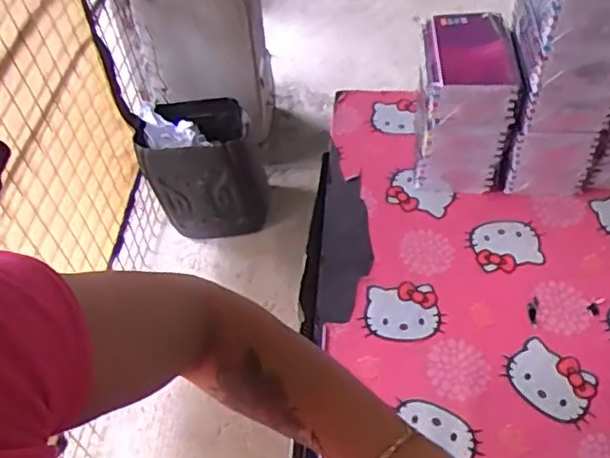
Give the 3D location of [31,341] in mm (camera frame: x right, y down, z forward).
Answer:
(-123, 51, 290)

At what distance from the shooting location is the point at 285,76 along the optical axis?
8.883 feet

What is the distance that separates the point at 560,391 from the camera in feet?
2.119

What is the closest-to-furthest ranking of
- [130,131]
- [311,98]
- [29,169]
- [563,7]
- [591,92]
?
[563,7] → [591,92] → [29,169] → [130,131] → [311,98]

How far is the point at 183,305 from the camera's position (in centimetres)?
44.6

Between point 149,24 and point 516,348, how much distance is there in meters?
1.443

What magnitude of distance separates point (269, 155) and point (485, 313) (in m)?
1.529

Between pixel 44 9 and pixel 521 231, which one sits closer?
pixel 521 231

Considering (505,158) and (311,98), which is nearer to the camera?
(505,158)

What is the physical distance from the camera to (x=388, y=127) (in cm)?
90.6

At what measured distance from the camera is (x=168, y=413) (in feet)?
5.467

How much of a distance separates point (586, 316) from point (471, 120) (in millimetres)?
249

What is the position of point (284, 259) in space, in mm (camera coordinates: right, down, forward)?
(-64, 95, 2009)

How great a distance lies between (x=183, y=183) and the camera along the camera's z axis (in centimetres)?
174.6

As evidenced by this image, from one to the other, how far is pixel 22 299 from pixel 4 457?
0.074m

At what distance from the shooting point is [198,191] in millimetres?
1756

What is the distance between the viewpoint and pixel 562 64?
0.645 meters

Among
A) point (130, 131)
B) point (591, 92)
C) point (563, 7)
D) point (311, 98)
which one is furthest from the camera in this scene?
point (311, 98)

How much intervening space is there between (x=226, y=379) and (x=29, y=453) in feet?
0.657

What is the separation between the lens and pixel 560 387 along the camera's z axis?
0.649 meters

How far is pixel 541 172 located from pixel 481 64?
158 millimetres

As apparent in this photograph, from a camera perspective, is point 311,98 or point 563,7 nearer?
point 563,7

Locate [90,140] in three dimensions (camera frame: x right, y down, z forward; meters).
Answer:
(-0.510, -0.210, 1.531)
